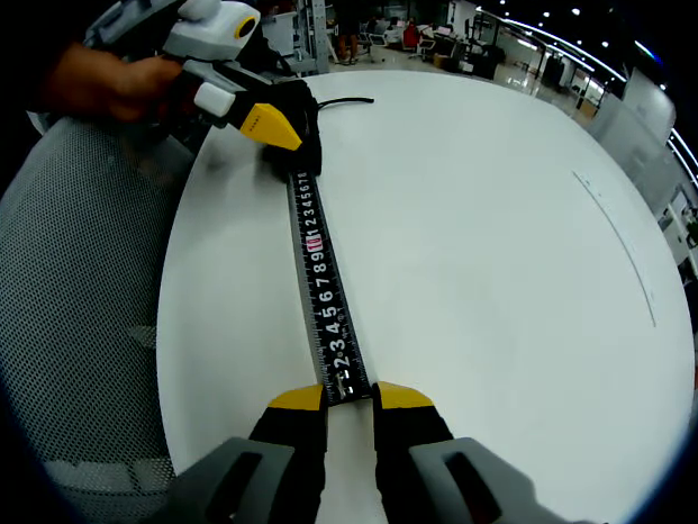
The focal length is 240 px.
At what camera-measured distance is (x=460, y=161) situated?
232 mm

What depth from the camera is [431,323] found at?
0.468 ft

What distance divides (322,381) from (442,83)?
0.607 meters

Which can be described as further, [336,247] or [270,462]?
[336,247]

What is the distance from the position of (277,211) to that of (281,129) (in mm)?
70

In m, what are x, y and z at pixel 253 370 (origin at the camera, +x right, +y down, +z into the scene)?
(-0.060, 0.067, 0.129)

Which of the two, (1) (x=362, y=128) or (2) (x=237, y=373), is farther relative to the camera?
(1) (x=362, y=128)

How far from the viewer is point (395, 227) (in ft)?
0.597

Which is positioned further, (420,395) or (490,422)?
(490,422)

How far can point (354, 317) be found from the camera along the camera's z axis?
0.481 ft

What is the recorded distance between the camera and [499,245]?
0.173m

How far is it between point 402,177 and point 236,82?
18.8cm

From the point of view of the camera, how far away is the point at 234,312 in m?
0.149

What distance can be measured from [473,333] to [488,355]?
19mm

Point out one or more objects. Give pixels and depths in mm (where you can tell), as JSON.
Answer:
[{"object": "grey mesh chair", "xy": [80, 310]}, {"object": "numbered blade", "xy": [323, 287], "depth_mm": 147}, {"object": "case", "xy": [306, 155], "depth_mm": 192}]

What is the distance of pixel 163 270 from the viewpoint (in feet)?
0.552

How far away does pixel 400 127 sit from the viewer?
0.268 m

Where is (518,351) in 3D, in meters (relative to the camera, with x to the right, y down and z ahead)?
(0.120, 0.062, 0.128)
